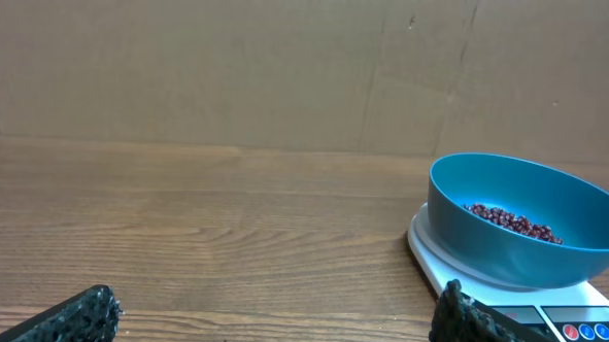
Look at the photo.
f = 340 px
[INFO] the blue bowl at (509,183) left-right relation to gripper: right
[INFO] distance, fingertips to the scale at (564,312): 12.8 in
[INFO] the blue bowl at (509,183) along-axis offset from the jaw tips: 10.8 in
